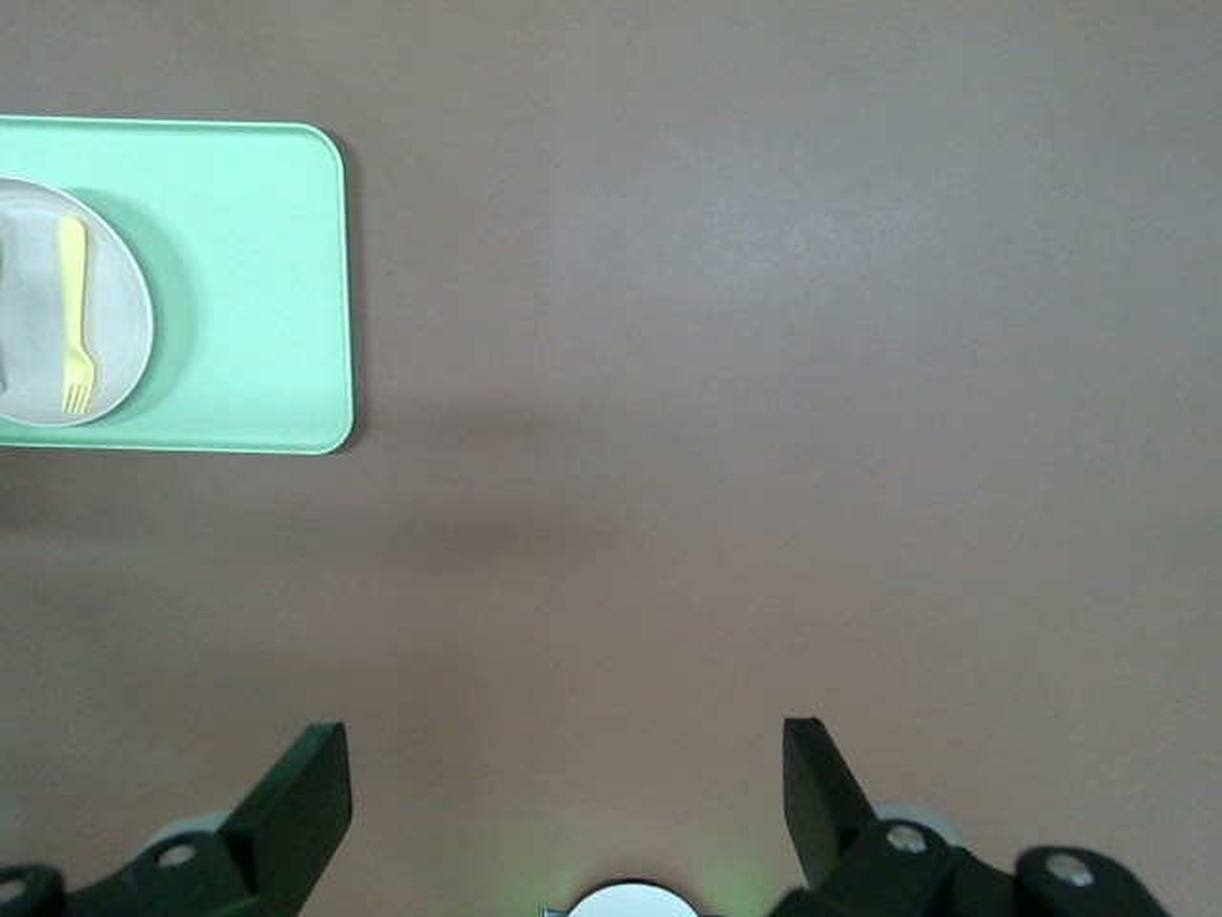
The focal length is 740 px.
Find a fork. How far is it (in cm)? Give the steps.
Position in the image: (79, 367)
Edges: (75, 216), (78, 413)
Apparent size = sqrt((78 - 75)**2 + (413 - 216)**2) = 197 px
Real size ~ 16.2 cm
Depth = focal length * real size / apparent size = 740 * 16.2 / 197 = 60.9 cm
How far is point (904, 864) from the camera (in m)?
0.098
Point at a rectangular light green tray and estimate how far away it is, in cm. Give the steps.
Position in the image: (226, 211)
Edges: (176, 123), (176, 449)
Apparent size = 449 - 123 = 326 px
Real size ~ 26.7 cm
Depth = focal length * real size / apparent size = 740 * 26.7 / 326 = 60.6 cm
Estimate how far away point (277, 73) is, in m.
0.577
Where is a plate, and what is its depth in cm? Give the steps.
Position in the image: (31, 209)
Edges: (76, 199), (76, 423)
Apparent size = 423 - 199 = 224 px
Real size ~ 18.4 cm
Depth = focal length * real size / apparent size = 740 * 18.4 / 224 = 60.8 cm
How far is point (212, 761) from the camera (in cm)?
70.4
